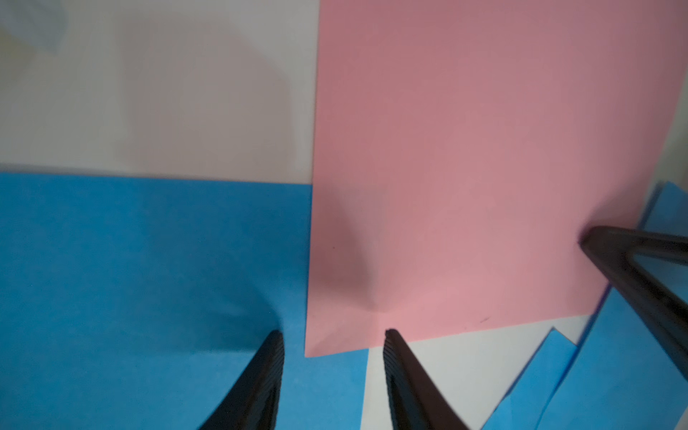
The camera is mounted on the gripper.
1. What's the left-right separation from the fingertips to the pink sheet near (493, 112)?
It's 59 mm right.
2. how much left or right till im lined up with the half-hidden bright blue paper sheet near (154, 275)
Looks like 60 mm left.
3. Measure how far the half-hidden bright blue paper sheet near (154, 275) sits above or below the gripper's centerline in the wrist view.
Nudge it 34 mm up.
